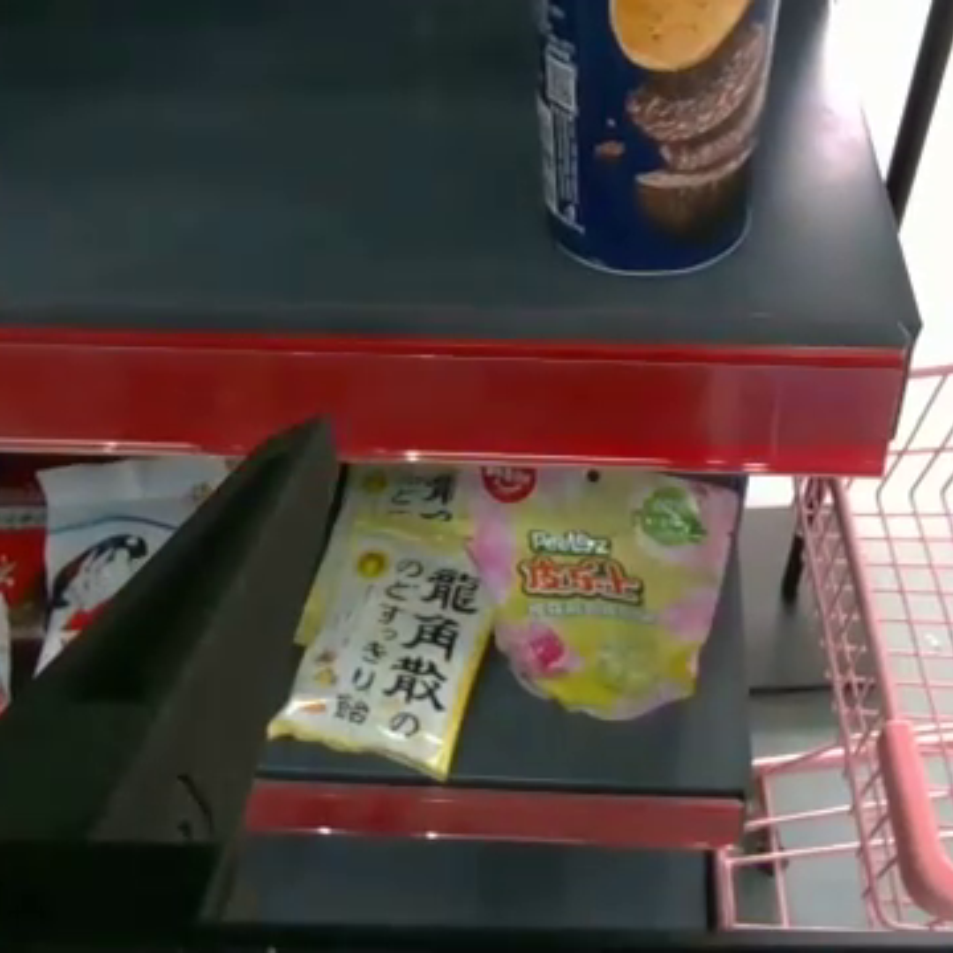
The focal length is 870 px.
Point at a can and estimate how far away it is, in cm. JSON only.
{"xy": [657, 64], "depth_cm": 20.9}
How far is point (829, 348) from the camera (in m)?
0.246
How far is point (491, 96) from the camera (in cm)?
34.4
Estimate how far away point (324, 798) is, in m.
0.603
